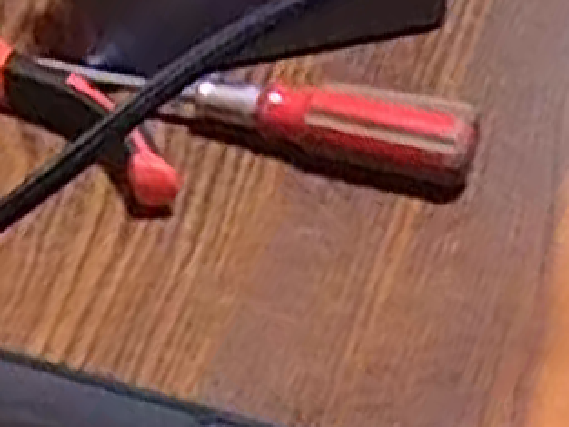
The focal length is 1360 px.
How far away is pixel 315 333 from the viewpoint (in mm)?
353

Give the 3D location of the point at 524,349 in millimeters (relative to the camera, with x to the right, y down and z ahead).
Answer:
(61, 35, 349)

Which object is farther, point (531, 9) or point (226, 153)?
point (531, 9)

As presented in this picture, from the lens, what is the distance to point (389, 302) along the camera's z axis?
1.191 ft

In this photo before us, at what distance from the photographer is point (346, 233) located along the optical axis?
15.05 inches

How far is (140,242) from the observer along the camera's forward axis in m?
0.378

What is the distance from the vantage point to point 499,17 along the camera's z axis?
462 millimetres

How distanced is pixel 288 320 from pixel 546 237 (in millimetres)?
79

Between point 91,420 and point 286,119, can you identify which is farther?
point 286,119

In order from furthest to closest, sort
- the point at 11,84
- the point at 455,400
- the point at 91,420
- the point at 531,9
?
the point at 531,9 → the point at 11,84 → the point at 455,400 → the point at 91,420

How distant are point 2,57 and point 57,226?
69mm

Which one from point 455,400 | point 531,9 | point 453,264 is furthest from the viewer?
point 531,9

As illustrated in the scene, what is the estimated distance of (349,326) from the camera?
0.355 metres

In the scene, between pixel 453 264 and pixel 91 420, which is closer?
pixel 91 420

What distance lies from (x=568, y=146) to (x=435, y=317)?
3.28 inches

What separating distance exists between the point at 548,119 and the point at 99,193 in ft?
0.459

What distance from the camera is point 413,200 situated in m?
0.389

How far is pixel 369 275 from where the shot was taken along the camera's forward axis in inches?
14.57

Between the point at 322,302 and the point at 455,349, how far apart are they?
0.038m

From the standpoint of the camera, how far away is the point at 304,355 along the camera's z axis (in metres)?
0.347

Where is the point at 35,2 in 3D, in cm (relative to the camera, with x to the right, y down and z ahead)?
(-8.6, -7.3, 47.0)

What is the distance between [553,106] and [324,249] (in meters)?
0.098

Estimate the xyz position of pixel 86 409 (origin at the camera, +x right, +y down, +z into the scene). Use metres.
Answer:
(-0.044, 0.044, 0.308)
